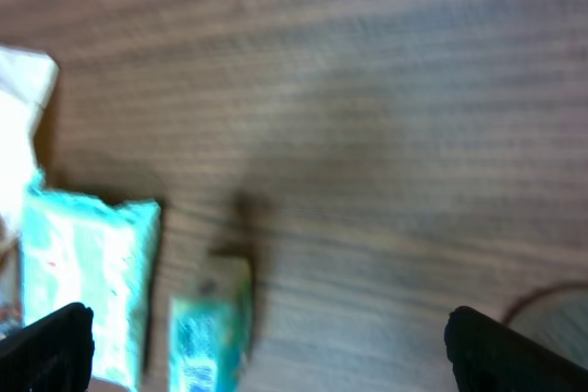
Input: To list the flat teal packet at (81,271) ahead of the green-lidded jar at (576,316) when naming things across the image from one edge to the other, which edge, right or left, do you begin at?
Output: left
Input: During a right-to-left gripper sweep in the camera's view, is the flat teal packet at (81,271) reached before or after the gripper's present spot?
Output: after
Input: Which half of the frame is the worse place to drop a tool that must not touch the green-lidded jar at (576,316), left or right?
Output: right
